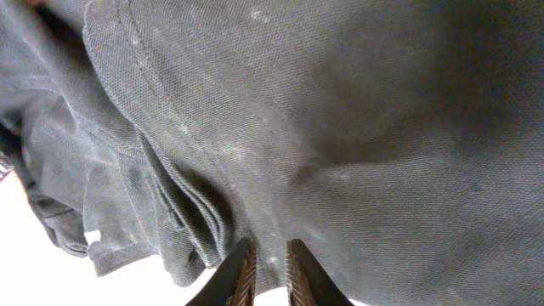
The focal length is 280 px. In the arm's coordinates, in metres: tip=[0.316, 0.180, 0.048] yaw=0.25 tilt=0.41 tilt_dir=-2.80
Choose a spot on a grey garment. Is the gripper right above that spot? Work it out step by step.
Grey garment: at (325, 122)
Going straight down, the gripper lands at: (299, 200)
Gap right in the image ≈ 0.008 m
Gap up in the image ≈ 0.037 m
Image right, in the arm's axes = (cos(yaw), sin(yaw)) = (cos(0.25), sin(0.25)) = (0.969, 0.247)
Image up, in the arm's axes = (-sin(yaw), cos(yaw)) = (-0.247, 0.969)
Move = gap right × image right + gap up × image up = 0.008 × (0.969, 0.247) + 0.037 × (-0.247, 0.969) = (-0.001, 0.038) m
New position = tip + move = (0.316, 0.180) + (-0.001, 0.038) = (0.315, 0.218) m
Length of the move = √((-0.001)² + 0.038²) = 0.038 m
Lined up (within 0.02 m)? 0.038 ≥ 0.02, so no
